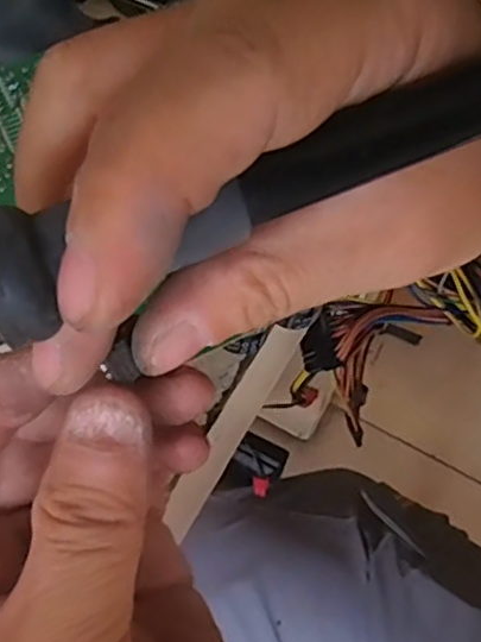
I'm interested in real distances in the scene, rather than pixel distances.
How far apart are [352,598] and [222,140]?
426mm

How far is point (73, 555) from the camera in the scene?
0.404ft

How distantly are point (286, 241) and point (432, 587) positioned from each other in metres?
0.383

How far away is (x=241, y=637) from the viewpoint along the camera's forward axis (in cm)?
46.8

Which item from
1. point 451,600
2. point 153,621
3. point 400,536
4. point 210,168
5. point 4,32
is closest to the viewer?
point 210,168

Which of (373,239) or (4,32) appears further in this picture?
(4,32)

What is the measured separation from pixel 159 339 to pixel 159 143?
0.157 feet

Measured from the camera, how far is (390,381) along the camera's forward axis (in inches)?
42.62

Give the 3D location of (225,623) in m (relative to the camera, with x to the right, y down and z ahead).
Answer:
(-0.012, 0.208, 0.471)

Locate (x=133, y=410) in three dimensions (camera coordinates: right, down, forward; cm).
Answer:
(-2.2, 1.8, 13.4)

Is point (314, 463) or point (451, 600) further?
point (314, 463)

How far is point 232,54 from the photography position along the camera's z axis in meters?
0.095

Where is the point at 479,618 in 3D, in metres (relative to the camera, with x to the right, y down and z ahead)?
(0.141, 0.178, 0.429)

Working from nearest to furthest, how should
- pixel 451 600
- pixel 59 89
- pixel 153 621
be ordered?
pixel 59 89 → pixel 153 621 → pixel 451 600

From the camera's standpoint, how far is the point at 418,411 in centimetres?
107.4

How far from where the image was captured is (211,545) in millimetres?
481

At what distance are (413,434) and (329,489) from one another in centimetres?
56.4

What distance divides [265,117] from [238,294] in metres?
0.042

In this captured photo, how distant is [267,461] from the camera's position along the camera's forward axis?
510 millimetres

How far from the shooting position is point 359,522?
496 millimetres

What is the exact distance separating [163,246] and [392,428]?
103.2cm

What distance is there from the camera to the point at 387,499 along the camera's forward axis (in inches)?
20.41

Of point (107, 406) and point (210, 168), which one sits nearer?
point (210, 168)
